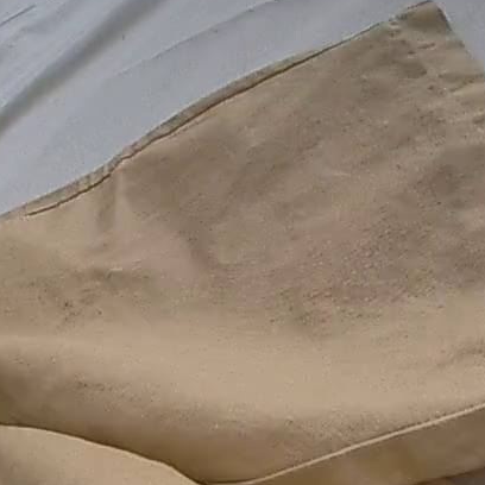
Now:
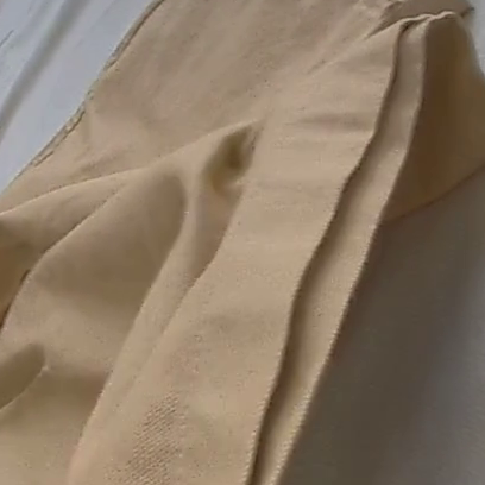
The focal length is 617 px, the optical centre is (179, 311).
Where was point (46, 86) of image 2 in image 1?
[62, 108]
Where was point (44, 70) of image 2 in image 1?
[63, 85]
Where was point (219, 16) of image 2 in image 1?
[328, 156]
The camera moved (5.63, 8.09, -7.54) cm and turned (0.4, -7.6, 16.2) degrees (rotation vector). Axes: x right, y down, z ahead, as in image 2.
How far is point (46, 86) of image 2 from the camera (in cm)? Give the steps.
In image 1: (62, 108)
Lens distortion: too large to triangulate
Depth ≈ 57.6 cm
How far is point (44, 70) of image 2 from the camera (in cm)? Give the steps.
In image 1: (63, 85)
Lens distortion: too large to triangulate
Depth ≈ 60.7 cm
